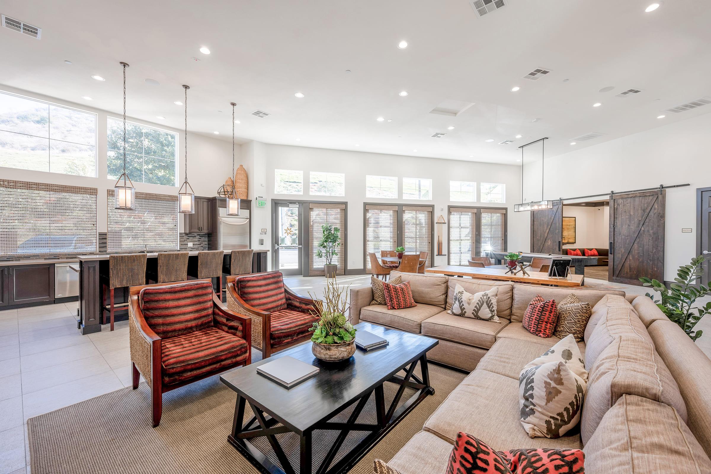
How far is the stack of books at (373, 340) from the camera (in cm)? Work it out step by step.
Opposite edges: (356, 330), (386, 344)
Real size ≈ 25.5 cm
Apparent size = √((386 − 356)² + (344 − 330)²) = 33 px
Focal length ≈ 300 px
Depth = focal length × real size ÷ apparent size = 300 × 25.5 ÷ 33 = 231.8 cm
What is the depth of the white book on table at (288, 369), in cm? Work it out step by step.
Opposite edges: (257, 367), (319, 369)
Real size ≈ 39.1 cm
Apparent size = √((319 − 257)² + (369 − 367)²) = 62 px
Depth = focal length × real size ÷ apparent size = 300 × 39.1 ÷ 62 = 189.2 cm
